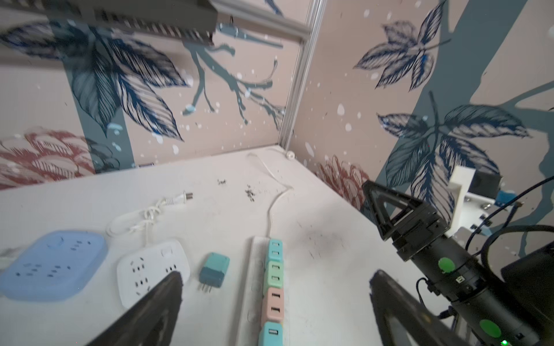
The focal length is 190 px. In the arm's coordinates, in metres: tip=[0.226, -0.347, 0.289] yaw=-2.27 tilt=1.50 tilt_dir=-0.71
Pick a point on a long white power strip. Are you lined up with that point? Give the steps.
Long white power strip: at (255, 269)
Where the gripper would land if it went straight down: below the image
Gap right in the image ≈ 0.021 m
Gap up in the image ≈ 0.166 m
Image right, in the arm's axes = (cos(yaw), sin(yaw)) = (cos(-2.27), sin(-2.27)) = (-0.644, -0.765)
Image up, in the arm's axes = (-sin(yaw), cos(yaw)) = (0.765, -0.644)
Move = gap right × image right + gap up × image up = 0.021 × (-0.644, -0.765) + 0.166 × (0.765, -0.644) = (0.113, -0.123) m
Target = tip + move = (0.226, -0.347) + (0.113, -0.123) = (0.339, -0.470) m
Length of the move = √(0.113² + (-0.123)²) = 0.167 m
Lined up (within 0.02 m)? 0.167 ≥ 0.02, so no
